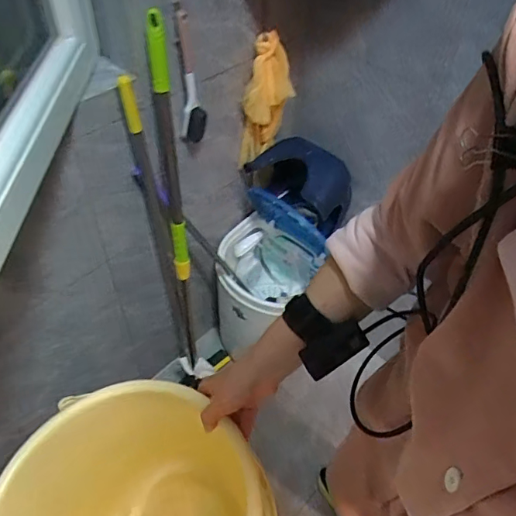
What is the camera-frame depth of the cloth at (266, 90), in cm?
119.7
